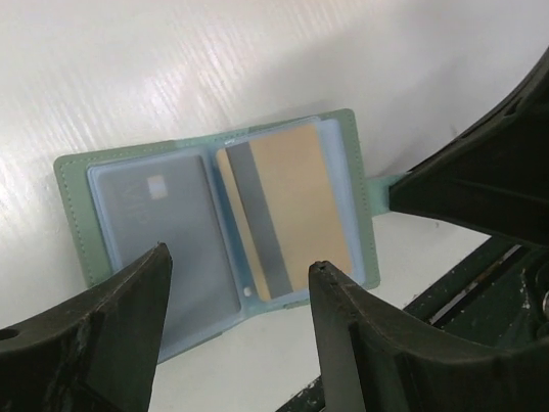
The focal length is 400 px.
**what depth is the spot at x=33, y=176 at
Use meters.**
0.180 m

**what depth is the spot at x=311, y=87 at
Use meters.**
0.243 m

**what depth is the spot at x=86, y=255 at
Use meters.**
0.172 m

